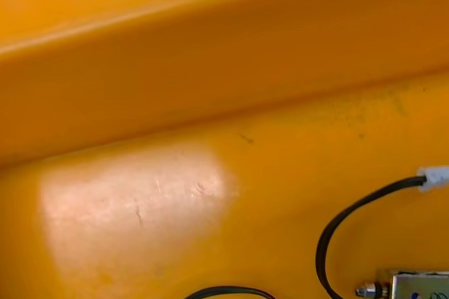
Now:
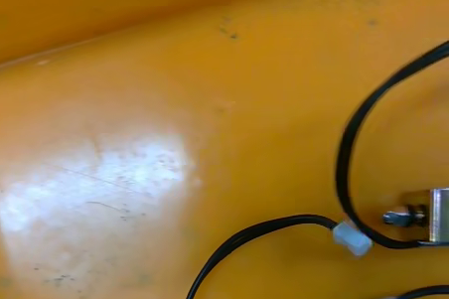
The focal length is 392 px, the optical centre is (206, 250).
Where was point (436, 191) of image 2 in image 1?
[395, 276]
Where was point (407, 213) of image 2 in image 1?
[374, 289]
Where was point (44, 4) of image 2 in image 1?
[109, 120]
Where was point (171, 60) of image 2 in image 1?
[200, 155]
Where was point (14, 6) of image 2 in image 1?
[88, 123]
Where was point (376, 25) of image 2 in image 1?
[362, 138]
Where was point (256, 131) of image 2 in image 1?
[263, 214]
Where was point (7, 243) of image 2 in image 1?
[66, 286]
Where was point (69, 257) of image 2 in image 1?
out of view
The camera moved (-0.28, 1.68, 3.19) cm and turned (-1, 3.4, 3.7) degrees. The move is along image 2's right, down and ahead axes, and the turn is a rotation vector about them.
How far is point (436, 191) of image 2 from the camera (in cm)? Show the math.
In image 1: (395, 276)
Lens distortion: small
Without the rotation = (395, 276) rotated by (1, -3.4, -3.7) degrees = (368, 257)
Parallax in x = 368 − 436 = -68 px
Pixels from centre = 368 − 206 = 162 px
Depth = (focal length × move right − pixels from centre × move ahead) / parallax = (392 × (-0.28) − 162 × 3.19) / (-68) = (-109.76 − 516.78) / (-68) = -626.54 / (-68) = 9.2 cm
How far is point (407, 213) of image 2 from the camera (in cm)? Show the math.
In image 1: (374, 289)
Lens distortion: small
Without the rotation = (374, 289) rotated by (1, -3.4, -3.7) degrees = (349, 271)
Parallax in x = 349 − 407 = -58 px
Pixels from centre = 349 − 206 = 143 px
Depth = (focal length × move right − pixels from centre × move ahead) / parallax = (392 × (-0.28) − 143 × 3.19) / (-58) = (-109.76 − 456.17) / (-58) = -565.93 / (-58) = 9.8 cm
